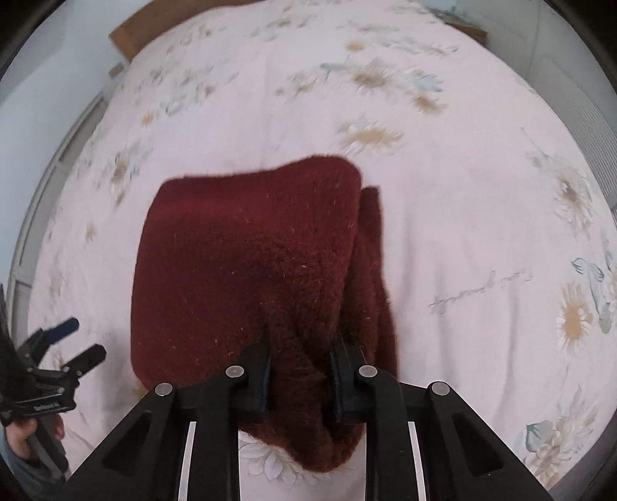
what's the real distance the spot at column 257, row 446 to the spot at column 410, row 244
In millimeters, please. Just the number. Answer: 254
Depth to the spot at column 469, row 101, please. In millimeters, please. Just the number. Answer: 245
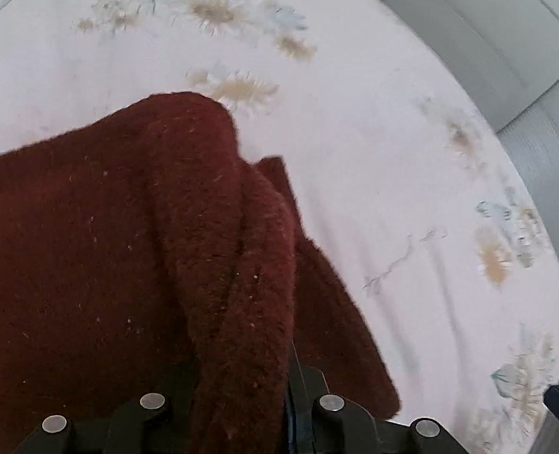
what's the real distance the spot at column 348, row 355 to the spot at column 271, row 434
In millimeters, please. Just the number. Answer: 117
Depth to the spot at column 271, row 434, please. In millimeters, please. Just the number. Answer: 65
